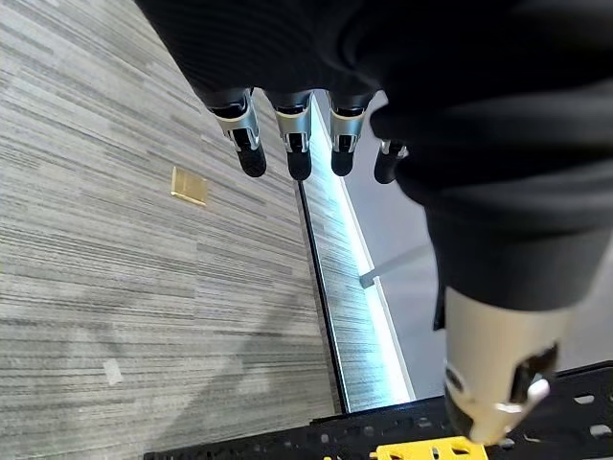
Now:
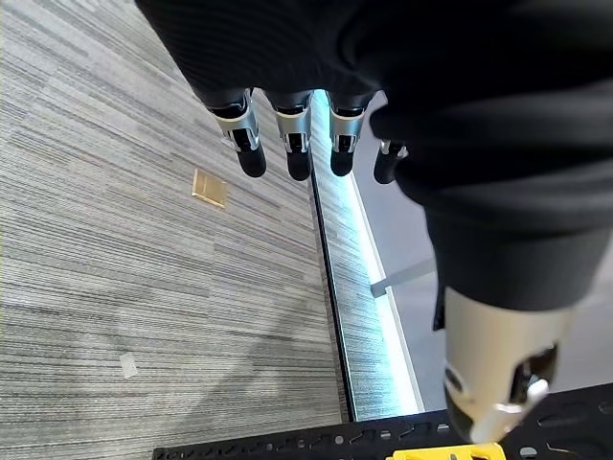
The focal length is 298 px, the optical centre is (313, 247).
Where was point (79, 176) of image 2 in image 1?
[50, 180]
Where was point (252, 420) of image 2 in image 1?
[244, 418]
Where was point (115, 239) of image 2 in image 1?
[92, 244]
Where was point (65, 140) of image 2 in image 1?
[34, 143]
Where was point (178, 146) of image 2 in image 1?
[155, 143]
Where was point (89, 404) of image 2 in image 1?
[74, 414]
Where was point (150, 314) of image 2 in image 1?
[134, 319]
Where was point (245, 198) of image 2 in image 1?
[228, 195]
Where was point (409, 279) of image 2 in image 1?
[397, 269]
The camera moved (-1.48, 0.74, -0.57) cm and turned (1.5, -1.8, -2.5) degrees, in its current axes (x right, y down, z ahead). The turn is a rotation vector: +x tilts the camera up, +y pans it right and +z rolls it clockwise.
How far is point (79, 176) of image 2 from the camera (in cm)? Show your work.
In image 1: (50, 180)
Lens distortion: small
Without the rotation = (50, 180) rotated by (-1.5, 1.8, 2.5) degrees = (71, 179)
Parallax in x = 71 - 79 = -8 px, too small to triangulate
Depth by eye ≈ 62.4 cm
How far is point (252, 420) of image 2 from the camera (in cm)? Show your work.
In image 1: (244, 418)
Lens distortion: small
Without the rotation = (244, 418) rotated by (-1.5, 1.8, 2.5) degrees = (245, 424)
Parallax in x = 245 - 252 = -7 px, too small to triangulate
Depth by eye ≈ 71.5 cm
